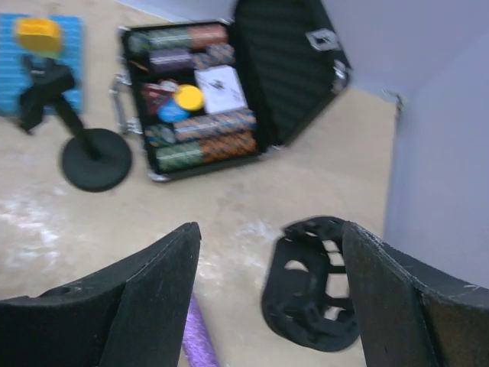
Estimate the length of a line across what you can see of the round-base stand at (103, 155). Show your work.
Actual size ≈ 10.6 cm
Opposite edges: (65, 178), (126, 143)
Apparent size = √((126 - 65)² + (178 - 143)²) = 70 px
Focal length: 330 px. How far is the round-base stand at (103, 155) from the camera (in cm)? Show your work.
Depth = focal length · actual size / apparent size = 330 · 10.6 / 70 = 50.0 cm
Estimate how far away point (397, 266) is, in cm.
9.4
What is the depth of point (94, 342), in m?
0.062
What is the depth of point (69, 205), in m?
0.515
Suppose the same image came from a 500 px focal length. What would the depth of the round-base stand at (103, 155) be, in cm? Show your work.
Depth = focal length · actual size / apparent size = 500 · 10.6 / 70 = 75.7 cm
